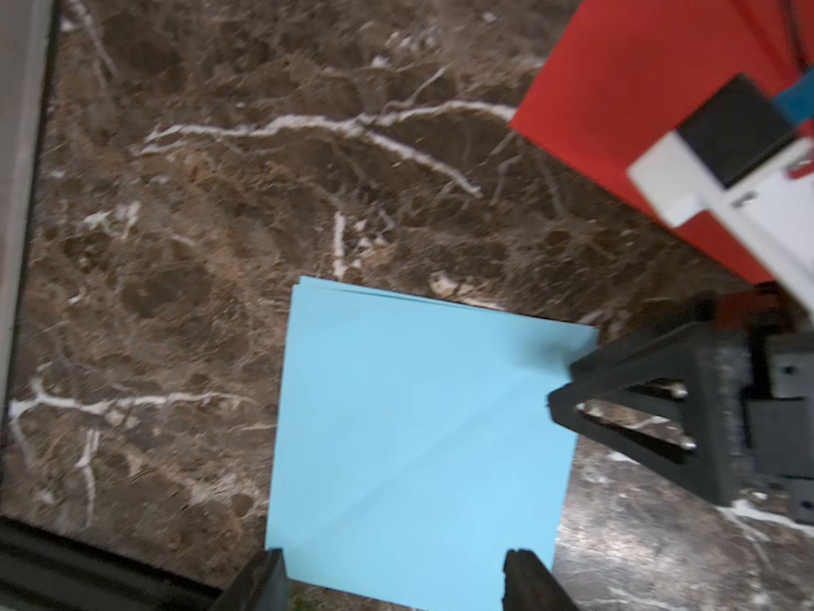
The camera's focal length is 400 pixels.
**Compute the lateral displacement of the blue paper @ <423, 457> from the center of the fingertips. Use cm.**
right: 2.0 centimeters

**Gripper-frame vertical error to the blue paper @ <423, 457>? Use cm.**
down: 9.2 centimeters

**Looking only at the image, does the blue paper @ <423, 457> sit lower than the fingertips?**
no

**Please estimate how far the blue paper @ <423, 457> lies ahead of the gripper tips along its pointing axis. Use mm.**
138 millimeters

